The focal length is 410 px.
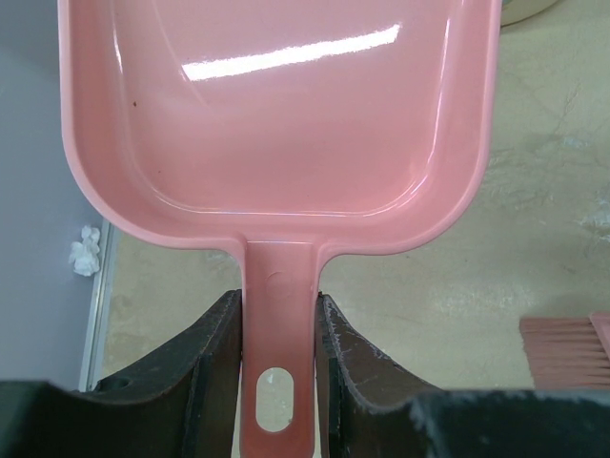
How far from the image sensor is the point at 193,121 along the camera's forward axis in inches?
6.24

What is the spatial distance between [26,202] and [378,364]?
479mm

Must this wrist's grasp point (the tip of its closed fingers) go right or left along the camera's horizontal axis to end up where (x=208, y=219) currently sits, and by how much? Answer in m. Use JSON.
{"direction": "left", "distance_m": 0.028}

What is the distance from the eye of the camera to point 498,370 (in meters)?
0.345

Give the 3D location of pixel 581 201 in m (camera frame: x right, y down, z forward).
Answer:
(0.246, -0.024, 0.364)

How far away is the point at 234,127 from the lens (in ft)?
0.526

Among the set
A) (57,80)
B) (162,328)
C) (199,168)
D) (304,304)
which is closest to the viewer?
(304,304)

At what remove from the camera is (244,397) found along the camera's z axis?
0.133m

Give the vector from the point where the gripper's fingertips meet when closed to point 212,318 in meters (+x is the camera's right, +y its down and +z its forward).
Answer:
(-0.016, -0.001, -0.035)

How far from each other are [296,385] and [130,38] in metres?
0.137

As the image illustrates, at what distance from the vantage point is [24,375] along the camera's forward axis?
424mm

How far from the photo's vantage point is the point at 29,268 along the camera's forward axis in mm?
437

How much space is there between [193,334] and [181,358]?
1.5cm

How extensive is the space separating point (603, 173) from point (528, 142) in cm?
6.8

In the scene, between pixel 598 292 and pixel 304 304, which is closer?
pixel 304 304

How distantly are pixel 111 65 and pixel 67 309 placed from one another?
16.64 inches

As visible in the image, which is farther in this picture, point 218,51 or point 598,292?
point 598,292

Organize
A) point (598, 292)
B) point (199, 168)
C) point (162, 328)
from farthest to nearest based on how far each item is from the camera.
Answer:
1. point (162, 328)
2. point (598, 292)
3. point (199, 168)

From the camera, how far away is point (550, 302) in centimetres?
34.9

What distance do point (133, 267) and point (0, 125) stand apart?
19.8 centimetres

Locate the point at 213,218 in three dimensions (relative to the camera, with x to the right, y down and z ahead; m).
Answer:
(-0.036, -0.004, 0.160)

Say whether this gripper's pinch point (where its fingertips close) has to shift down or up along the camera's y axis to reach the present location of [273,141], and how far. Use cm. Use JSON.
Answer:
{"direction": "up", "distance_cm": 6.0}

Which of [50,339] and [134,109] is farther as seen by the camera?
[50,339]

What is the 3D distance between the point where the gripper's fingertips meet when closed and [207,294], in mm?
304

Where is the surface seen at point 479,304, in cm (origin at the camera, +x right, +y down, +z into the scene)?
(15.5, 6.7, 36.2)

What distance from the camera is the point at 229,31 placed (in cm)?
15.3

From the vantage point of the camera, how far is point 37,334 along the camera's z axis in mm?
443
